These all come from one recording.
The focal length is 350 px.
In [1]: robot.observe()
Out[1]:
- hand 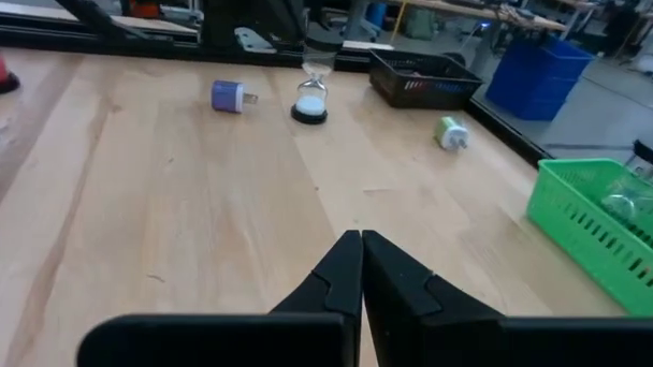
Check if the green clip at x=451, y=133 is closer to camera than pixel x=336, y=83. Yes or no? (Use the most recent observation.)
yes
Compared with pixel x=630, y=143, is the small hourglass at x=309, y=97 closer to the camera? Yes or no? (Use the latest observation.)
yes
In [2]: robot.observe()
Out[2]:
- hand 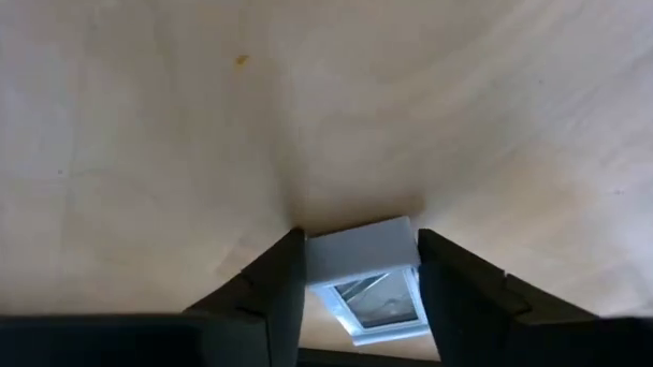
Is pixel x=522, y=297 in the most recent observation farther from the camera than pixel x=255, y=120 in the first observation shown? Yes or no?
no
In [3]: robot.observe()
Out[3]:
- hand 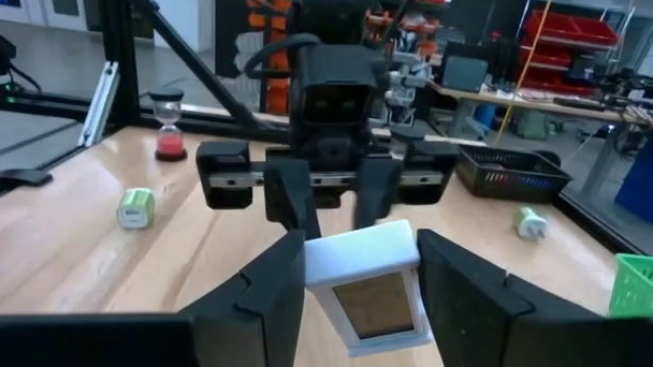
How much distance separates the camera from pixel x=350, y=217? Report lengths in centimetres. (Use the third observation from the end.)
30.1
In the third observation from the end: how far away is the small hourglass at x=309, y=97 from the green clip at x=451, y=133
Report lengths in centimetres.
17.7
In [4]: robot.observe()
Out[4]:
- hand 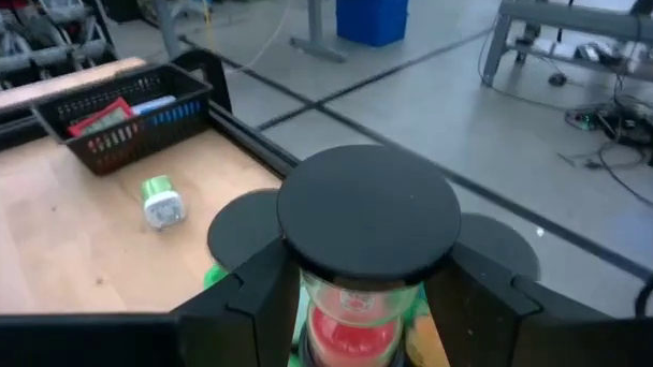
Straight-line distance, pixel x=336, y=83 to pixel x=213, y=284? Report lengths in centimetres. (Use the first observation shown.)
39.8
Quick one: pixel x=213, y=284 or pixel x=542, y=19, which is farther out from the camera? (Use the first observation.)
pixel x=542, y=19
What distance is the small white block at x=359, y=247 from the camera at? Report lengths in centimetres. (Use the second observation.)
10.4
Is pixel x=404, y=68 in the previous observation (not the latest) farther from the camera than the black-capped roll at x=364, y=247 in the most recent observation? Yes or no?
yes
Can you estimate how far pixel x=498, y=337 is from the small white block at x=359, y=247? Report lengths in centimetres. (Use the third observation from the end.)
4.8
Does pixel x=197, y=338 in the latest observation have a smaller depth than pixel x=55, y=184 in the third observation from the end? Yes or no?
yes
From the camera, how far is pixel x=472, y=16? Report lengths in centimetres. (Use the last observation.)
359.2
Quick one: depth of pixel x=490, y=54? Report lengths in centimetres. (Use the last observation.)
220.9
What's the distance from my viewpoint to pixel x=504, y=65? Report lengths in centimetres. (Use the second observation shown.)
7.1
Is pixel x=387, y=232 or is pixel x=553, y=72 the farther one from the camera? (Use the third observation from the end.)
pixel x=387, y=232
